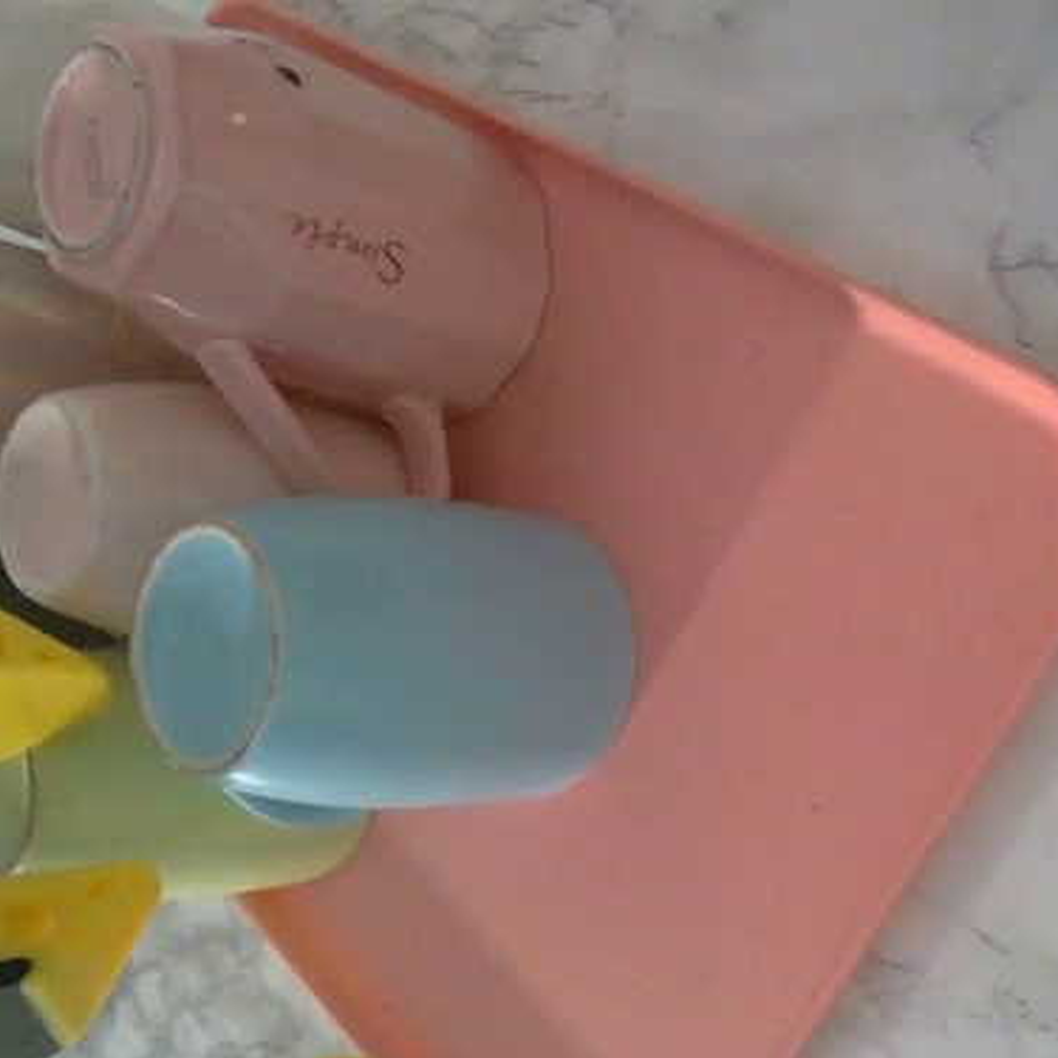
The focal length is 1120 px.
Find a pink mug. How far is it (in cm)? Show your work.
Location: (315, 233)
Edge pixels: (211, 378), (359, 82)
Span in the image = sqrt((359 - 211)**2 + (378 - 82)**2) = 331 px
Actual span ~ 8.1 cm
Depth = focal length * actual span / span in the image = 1120 * 8.1 / 331 = 27.4 cm
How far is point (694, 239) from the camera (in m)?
0.290
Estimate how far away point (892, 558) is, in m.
0.260
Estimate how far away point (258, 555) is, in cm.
23.0
